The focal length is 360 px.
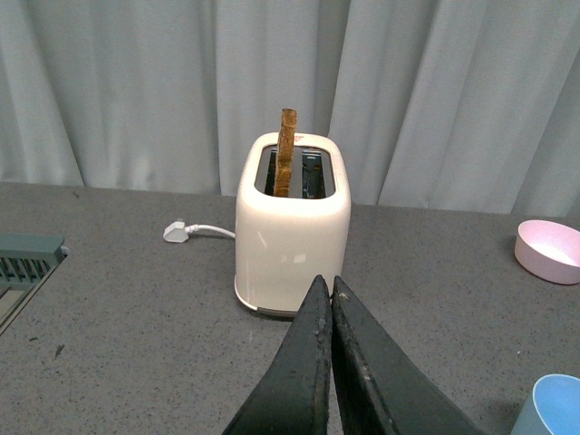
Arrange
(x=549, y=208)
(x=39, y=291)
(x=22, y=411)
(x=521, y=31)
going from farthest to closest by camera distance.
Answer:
(x=549, y=208), (x=521, y=31), (x=39, y=291), (x=22, y=411)

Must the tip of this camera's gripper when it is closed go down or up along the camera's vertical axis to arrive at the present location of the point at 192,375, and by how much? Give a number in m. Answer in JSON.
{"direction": "down", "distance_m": 0.141}

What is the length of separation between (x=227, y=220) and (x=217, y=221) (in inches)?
0.67

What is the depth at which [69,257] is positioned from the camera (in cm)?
52.3

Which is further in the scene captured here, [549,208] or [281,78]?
[549,208]

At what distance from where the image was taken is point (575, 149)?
2.037ft

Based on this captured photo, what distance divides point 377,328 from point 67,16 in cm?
67.4

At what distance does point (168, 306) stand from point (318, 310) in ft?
1.355

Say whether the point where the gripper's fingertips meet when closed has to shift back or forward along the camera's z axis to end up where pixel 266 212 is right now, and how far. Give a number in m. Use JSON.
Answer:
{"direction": "forward", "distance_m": 0.264}

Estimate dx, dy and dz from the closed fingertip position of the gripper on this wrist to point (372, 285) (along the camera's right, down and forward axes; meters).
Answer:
(0.105, 0.070, 0.406)

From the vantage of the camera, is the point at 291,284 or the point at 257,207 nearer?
the point at 257,207

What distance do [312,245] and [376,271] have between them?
194 millimetres

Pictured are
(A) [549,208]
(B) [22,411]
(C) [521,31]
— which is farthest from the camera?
(A) [549,208]

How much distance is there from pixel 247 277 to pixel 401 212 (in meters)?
0.379

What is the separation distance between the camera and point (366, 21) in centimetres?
51.5

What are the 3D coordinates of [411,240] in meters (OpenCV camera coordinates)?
(0.205, 0.030, 0.607)

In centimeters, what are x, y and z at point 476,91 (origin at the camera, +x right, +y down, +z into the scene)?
(29.9, -21.0, 57.5)

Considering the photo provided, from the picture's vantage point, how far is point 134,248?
0.548 meters

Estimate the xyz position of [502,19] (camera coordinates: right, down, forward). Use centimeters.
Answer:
(30.7, -29.3, 51.6)

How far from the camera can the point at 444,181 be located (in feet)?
2.187

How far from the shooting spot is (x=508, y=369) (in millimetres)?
406

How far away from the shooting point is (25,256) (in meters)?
0.529

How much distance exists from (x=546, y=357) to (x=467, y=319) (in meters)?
0.091

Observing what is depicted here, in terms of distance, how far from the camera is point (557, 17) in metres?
0.509

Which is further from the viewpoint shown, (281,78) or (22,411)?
(281,78)

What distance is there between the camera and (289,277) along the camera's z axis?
404 mm

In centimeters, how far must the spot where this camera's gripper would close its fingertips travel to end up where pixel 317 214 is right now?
26.5
